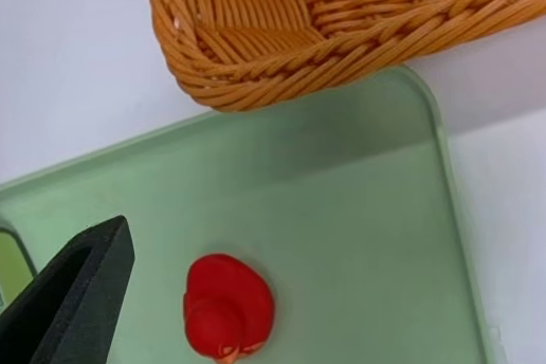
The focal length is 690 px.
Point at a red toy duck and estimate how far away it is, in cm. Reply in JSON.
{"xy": [226, 305], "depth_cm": 31.3}
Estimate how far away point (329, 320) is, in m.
0.329
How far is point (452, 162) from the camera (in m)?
0.313
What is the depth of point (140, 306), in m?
0.368
